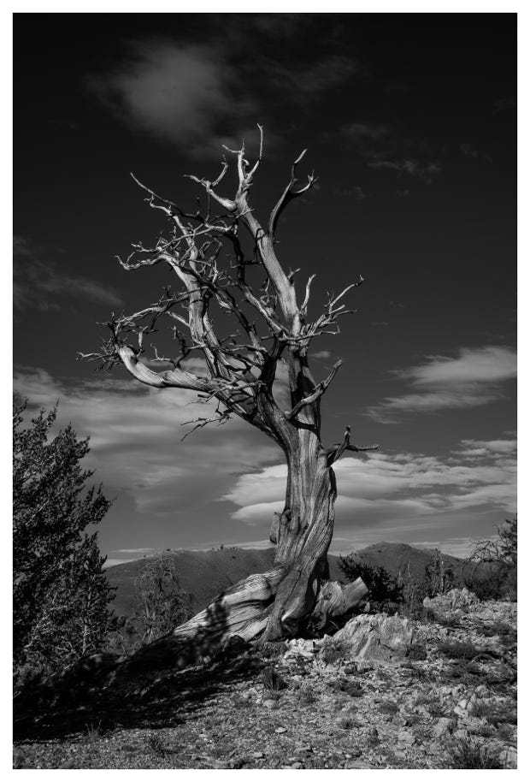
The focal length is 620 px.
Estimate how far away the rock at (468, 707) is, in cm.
778.9
